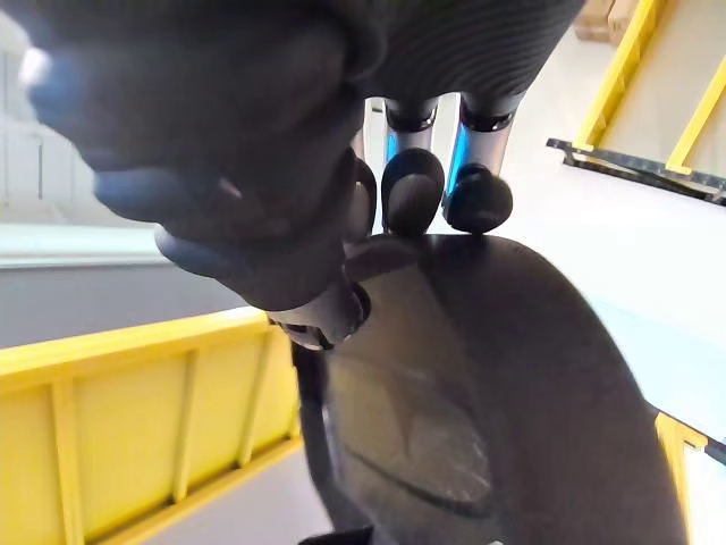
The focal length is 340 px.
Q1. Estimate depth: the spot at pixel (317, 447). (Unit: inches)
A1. 4.8

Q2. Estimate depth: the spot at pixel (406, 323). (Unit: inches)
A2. 3.8

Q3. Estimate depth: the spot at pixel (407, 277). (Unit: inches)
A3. 4.0

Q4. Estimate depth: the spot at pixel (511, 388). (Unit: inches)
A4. 3.4

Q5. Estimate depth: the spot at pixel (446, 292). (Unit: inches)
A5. 3.8

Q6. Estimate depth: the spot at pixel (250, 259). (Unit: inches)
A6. 2.6

